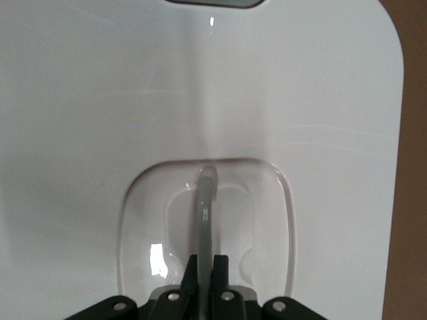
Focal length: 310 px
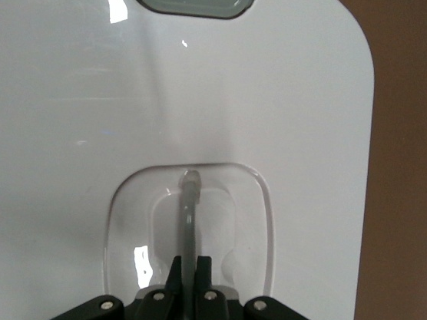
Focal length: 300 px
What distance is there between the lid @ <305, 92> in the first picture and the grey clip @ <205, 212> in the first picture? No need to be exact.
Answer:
91 millimeters
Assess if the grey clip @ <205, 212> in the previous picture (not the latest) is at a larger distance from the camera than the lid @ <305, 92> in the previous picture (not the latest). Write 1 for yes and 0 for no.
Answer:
0
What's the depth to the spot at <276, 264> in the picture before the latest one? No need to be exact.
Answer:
189 millimeters
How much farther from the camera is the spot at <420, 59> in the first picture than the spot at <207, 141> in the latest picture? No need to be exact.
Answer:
232 millimeters
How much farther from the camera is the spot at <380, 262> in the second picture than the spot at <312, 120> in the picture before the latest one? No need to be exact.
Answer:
178 millimeters
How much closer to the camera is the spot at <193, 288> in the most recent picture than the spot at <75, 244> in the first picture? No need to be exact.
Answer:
37 millimeters
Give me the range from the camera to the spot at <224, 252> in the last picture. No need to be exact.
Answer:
162 millimeters
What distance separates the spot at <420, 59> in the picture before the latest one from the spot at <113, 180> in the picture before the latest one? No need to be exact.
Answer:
411 millimeters
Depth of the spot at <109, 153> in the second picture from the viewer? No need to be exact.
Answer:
139 millimeters
